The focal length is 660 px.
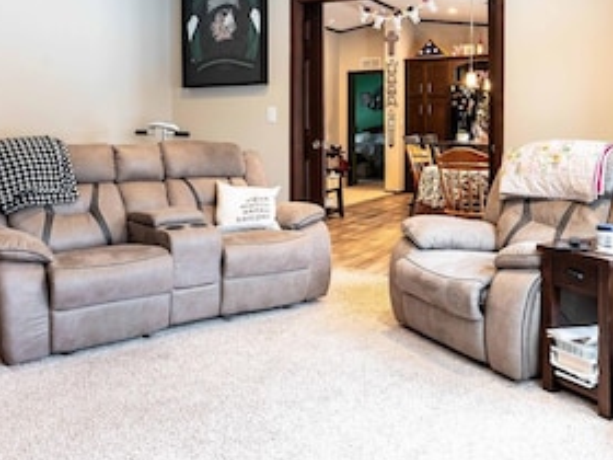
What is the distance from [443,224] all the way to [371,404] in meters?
1.20

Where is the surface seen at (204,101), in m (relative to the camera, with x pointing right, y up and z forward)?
(-0.83, 1.06, 5.30)

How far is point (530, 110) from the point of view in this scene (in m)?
4.25

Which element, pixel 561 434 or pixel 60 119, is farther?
pixel 60 119

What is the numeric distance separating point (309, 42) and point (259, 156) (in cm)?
105

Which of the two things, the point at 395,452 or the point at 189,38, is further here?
the point at 189,38

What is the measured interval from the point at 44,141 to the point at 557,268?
2732mm

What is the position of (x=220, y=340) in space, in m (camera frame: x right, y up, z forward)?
(-0.44, -0.54, 3.44)

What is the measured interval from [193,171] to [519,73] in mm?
2234

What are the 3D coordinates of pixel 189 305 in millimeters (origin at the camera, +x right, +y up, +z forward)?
(-622, -381, 3578)

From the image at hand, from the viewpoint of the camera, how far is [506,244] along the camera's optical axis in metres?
3.48

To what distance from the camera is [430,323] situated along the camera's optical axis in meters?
3.26

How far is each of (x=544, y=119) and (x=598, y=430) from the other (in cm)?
232

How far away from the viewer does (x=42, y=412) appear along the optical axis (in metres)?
2.59

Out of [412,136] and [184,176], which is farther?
[412,136]

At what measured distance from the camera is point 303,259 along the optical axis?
3.93 metres

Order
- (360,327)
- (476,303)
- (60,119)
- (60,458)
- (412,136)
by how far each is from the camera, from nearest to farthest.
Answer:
(60,458), (476,303), (360,327), (60,119), (412,136)

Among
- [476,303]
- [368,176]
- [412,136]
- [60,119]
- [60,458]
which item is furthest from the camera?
[368,176]

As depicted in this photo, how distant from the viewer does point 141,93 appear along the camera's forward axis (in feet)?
16.7

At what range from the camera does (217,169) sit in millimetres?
4347

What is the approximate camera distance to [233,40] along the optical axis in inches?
199

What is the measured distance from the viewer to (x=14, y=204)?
3452 mm

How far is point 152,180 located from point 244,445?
2.20 meters
